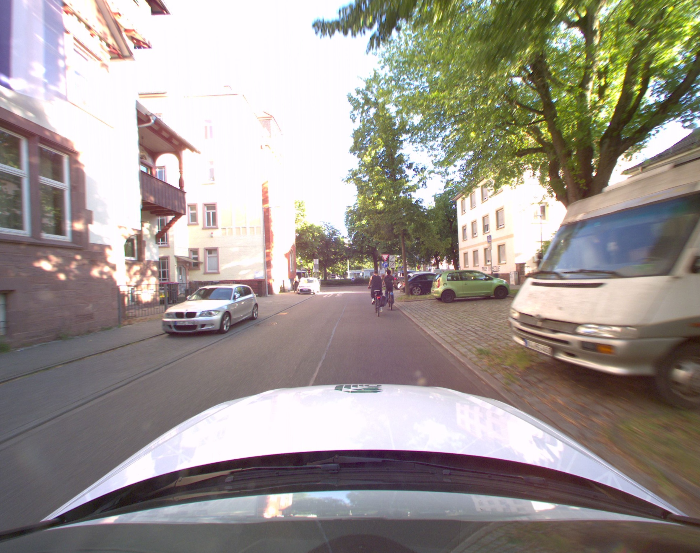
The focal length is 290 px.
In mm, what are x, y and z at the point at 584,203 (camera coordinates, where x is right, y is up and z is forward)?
(3477, 1074, 4194)

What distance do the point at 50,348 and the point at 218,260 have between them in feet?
64.9

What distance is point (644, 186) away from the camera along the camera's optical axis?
333 centimetres

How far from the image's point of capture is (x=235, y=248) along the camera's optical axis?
84.3 ft

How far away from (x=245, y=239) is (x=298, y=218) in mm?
12475

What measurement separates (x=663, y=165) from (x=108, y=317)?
1284cm

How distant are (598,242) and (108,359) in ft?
30.3

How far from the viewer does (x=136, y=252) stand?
15.0m

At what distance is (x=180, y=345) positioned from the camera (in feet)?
23.5

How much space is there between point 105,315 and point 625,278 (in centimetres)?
1192

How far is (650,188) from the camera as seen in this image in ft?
10.7

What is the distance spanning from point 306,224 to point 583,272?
34993 mm

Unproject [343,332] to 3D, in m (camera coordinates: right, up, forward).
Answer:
(-0.18, -1.50, 7.73)

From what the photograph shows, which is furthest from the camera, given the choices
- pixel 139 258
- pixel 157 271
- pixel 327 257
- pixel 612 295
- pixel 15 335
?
pixel 327 257

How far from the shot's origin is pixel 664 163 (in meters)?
3.57

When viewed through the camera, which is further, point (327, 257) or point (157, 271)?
point (327, 257)

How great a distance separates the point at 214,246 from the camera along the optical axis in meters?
25.8

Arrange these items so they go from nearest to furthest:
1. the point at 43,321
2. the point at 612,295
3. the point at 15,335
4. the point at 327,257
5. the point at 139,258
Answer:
1. the point at 612,295
2. the point at 15,335
3. the point at 43,321
4. the point at 139,258
5. the point at 327,257

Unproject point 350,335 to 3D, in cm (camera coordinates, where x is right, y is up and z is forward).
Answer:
(2, -149, 732)

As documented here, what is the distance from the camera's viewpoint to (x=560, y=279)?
3743mm

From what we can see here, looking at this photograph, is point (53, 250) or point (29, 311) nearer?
point (29, 311)

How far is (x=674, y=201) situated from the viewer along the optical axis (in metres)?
2.98

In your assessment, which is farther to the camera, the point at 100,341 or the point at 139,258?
the point at 139,258
